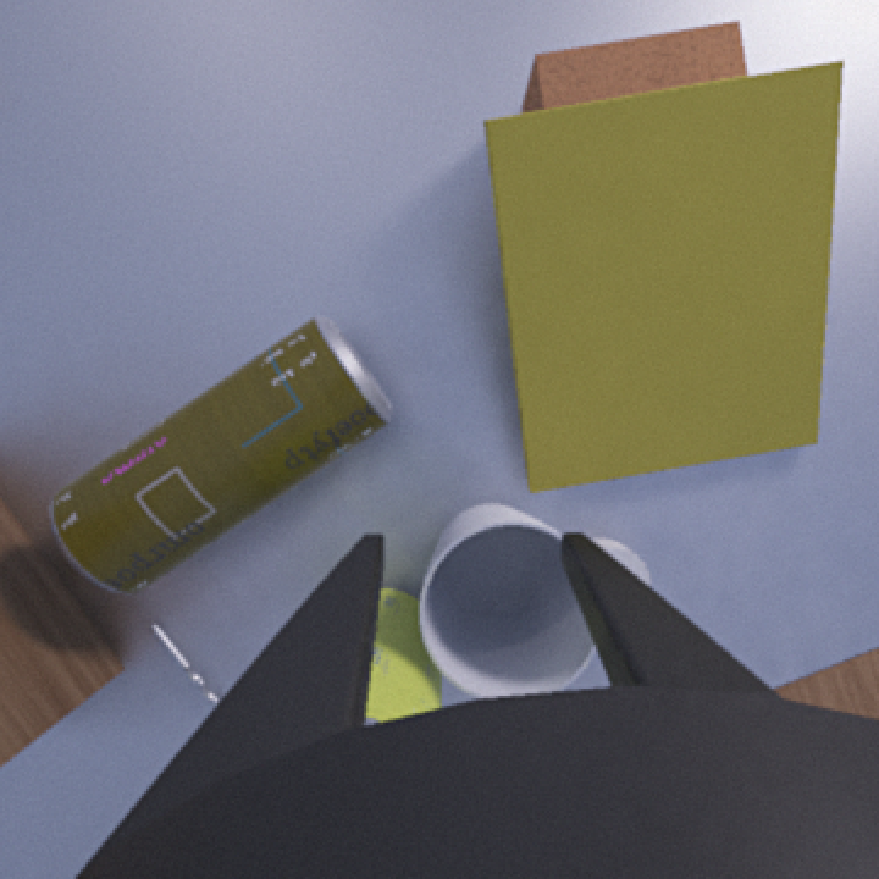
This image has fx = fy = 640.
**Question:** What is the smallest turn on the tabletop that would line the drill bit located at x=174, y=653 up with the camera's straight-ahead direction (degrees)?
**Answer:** 36

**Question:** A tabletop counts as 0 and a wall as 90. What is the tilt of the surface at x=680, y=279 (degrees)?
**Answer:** 20

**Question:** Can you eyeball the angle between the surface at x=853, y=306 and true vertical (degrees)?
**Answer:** 90

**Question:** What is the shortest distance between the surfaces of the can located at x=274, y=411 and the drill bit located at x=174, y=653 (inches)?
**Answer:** 1.1

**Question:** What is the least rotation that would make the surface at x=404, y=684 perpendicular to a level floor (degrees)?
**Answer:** 0

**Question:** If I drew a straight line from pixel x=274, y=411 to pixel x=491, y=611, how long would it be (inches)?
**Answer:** 5.2

